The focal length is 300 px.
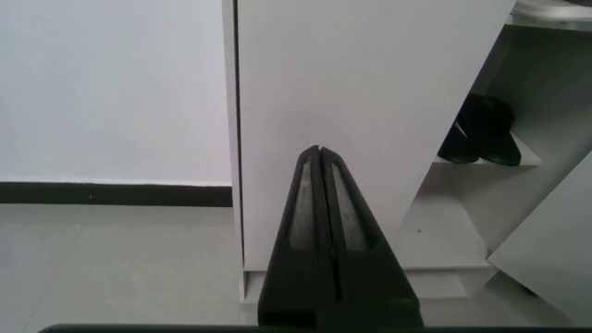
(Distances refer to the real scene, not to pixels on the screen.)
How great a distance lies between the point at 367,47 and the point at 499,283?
0.729 metres

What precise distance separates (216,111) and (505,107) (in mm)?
551

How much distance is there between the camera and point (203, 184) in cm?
74.8

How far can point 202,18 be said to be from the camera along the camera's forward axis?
505 millimetres

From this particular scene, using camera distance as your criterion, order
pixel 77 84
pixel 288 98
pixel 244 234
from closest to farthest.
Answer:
pixel 288 98 → pixel 244 234 → pixel 77 84

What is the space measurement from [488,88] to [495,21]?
424mm

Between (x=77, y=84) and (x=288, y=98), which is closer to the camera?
(x=288, y=98)

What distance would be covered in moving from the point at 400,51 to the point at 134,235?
0.693 metres

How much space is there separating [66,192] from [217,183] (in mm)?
366

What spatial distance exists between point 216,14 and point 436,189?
23.69 inches

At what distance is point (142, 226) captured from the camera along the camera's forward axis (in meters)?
0.726

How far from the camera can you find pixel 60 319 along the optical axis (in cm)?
55.9

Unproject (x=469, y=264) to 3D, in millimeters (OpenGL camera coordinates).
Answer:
(341, -185, -584)

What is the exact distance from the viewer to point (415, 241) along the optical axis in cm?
61.1

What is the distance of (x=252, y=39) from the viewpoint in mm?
251

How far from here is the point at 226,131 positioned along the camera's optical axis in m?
0.653

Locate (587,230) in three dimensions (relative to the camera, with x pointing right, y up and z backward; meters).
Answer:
(0.433, -0.091, -0.442)

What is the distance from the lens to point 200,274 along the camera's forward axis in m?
0.657

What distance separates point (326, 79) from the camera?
0.935 ft

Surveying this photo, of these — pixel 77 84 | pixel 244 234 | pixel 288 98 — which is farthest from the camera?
pixel 77 84

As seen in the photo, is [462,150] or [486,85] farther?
[486,85]

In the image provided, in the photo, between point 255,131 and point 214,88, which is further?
point 214,88

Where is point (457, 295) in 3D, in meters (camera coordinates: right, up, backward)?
(0.364, -0.283, -0.670)
